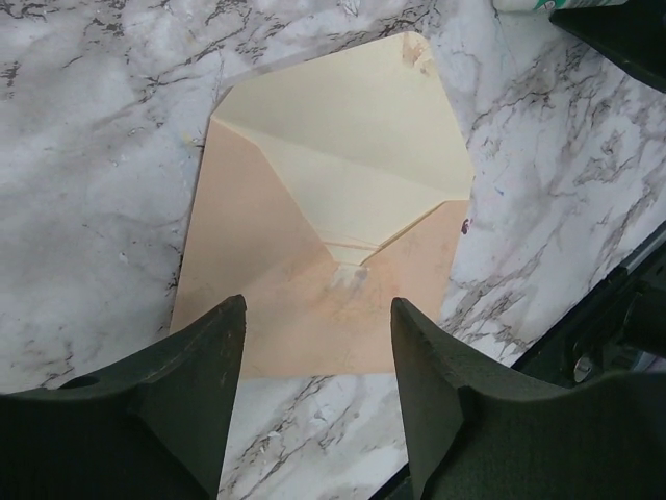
depth check: the spot at <606, 176> vs the spot at <398, 321>, which is farther
the spot at <606, 176>
I'd like the distance from the camera to the spot at <472, 374>. No need to be exact.
approx. 8cm
What distance separates the spot at <116, 245> from the spot at <398, 321>? No need to be exact.
approx. 11cm
Which is further off, the spot at <116, 245> or the spot at <546, 235>?
the spot at <546, 235>
How far from the spot at <472, 374> is the spot at <546, 235>? No need to be exact.
approx. 27cm
